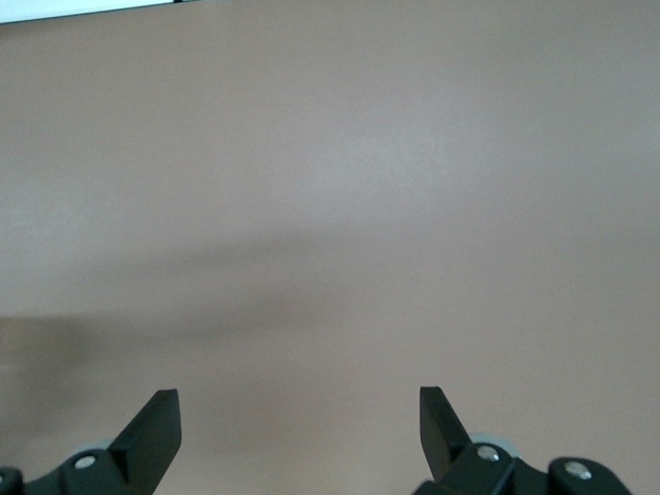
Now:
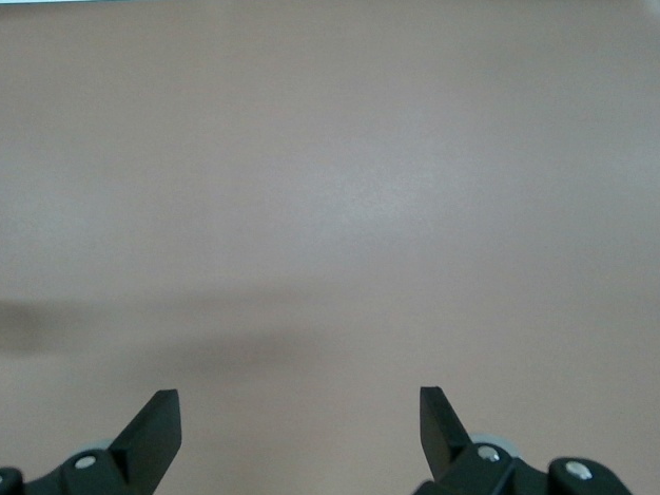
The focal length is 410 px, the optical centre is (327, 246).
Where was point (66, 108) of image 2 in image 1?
[74, 126]
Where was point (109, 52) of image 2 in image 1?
[109, 65]
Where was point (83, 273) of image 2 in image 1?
[109, 289]
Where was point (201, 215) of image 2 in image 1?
[218, 225]
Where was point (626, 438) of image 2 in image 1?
[646, 413]
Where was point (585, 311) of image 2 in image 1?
[605, 295]
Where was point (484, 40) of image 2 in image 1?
[496, 22]
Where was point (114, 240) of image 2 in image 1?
[135, 254]
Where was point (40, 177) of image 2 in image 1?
[56, 198]
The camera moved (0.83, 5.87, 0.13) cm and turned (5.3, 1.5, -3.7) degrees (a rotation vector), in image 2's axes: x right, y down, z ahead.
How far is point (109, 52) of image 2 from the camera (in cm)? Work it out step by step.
In image 1: (109, 65)
Lens distortion: small
Corrected for the turn = (109, 65) rotated by (-5.3, -1.5, 3.7) degrees = (114, 93)
Disparity in y = 93 - 52 = 41 px
Pixels from centre = 93 - 246 = -153 px
Depth = (focal length * move down - pixels from centre * move ahead) / disparity = (410 * 5.87 - (-153) * 0.13) / 41 = (2406.7 - (-19.89)) / 41 = 2426.59 / 41 = 59.2 cm
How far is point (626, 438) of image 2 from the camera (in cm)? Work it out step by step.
In image 1: (646, 413)
Lens distortion: small
Corrected for the turn = (646, 413) rotated by (-5.3, -1.5, 3.7) degrees = (630, 476)
Disparity in y = 476 - 438 = 38 px
Pixels from centre = 476 - 246 = 230 px
Depth = (focal length * move down - pixels from centre * move ahead) / disparity = (410 * 5.87 - 230 * 0.13) / 38 = (2406.7 - 29.9) / 38 = 2376.8 / 38 = 62.5 cm
